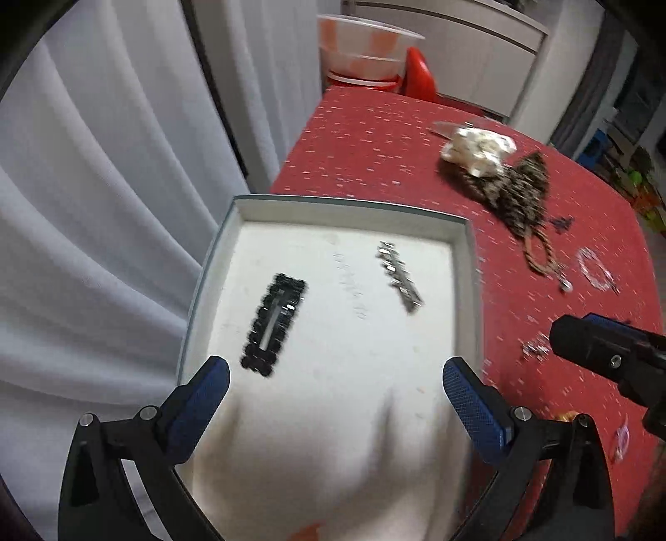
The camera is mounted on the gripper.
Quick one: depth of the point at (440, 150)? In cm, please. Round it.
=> 29cm.
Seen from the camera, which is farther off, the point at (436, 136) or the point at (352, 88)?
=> The point at (352, 88).
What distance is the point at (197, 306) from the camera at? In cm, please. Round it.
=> 18cm.
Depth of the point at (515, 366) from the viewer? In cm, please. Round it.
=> 18cm.
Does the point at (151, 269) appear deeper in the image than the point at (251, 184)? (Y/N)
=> N.
